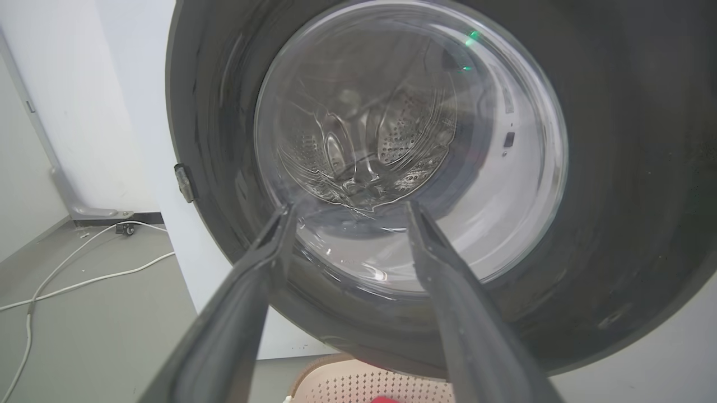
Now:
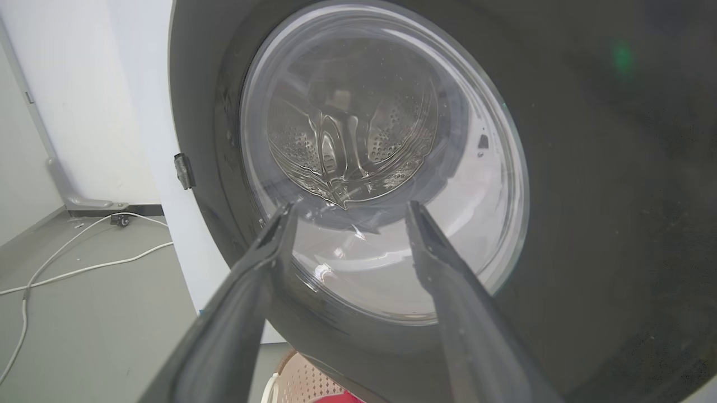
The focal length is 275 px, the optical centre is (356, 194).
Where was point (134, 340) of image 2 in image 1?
[140, 356]
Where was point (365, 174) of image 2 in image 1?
[375, 177]
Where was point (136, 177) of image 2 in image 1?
[141, 185]
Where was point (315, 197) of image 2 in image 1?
[325, 203]
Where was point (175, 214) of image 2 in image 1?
[178, 228]
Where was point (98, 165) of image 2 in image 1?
[102, 173]
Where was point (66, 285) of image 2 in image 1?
[72, 297]
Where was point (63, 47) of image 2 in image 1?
[63, 54]
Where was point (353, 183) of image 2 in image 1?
[363, 186]
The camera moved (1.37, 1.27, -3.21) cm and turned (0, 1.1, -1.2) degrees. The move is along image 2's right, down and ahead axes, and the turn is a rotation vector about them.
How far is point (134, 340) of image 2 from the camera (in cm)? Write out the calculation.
Match in image 1: (140, 356)
Lens distortion: too large to triangulate
Estimated depth: about 61.2 cm
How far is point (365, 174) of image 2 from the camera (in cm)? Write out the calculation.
Match in image 1: (375, 177)
Lens distortion: small
Corrected for the turn = (375, 177) rotated by (0, -1.1, 1.2) degrees = (370, 177)
Disparity in x = 370 - 365 = 5 px, too small to triangulate
Estimated depth: about 47.7 cm
